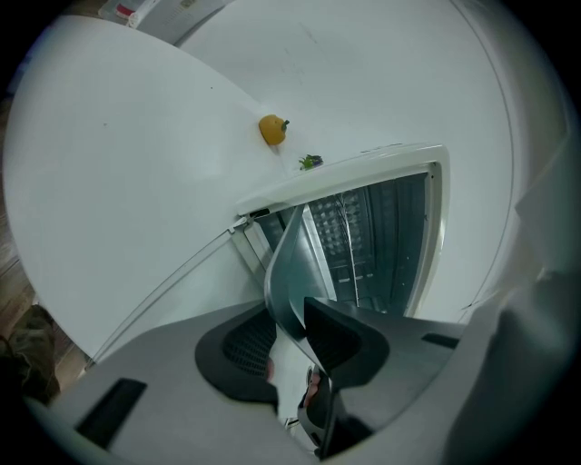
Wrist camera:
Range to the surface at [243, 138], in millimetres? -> 265
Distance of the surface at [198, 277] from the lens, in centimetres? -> 11.3
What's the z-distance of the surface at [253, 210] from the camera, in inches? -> 6.2
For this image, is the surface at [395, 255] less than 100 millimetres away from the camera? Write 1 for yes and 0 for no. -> 0
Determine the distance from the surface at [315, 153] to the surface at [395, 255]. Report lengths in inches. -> 16.6
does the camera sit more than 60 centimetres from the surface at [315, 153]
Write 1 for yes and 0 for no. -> 0
